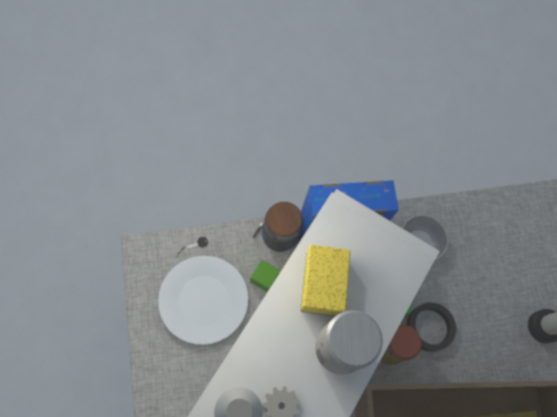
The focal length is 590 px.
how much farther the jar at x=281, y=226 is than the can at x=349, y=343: 0.45 m
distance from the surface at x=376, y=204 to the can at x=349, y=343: 0.42 m
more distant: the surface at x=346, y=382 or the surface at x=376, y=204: the surface at x=376, y=204
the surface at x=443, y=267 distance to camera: 1.32 m
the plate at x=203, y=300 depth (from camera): 1.25 m
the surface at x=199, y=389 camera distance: 1.19 m
